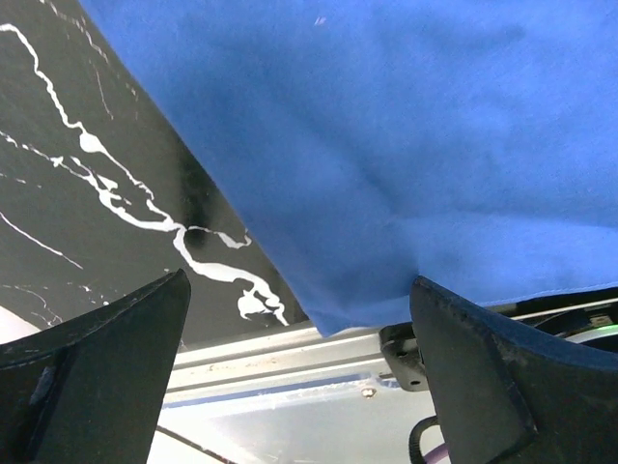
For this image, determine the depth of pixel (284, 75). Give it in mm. approx. 93 millimetres
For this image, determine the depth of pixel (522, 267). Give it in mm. approx. 144 millimetres
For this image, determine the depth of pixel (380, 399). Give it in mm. approx. 265 millimetres
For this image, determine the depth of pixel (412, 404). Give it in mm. approx. 271 millimetres
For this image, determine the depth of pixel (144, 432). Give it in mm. approx. 109 millimetres
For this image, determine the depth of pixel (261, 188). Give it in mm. approx. 119 millimetres
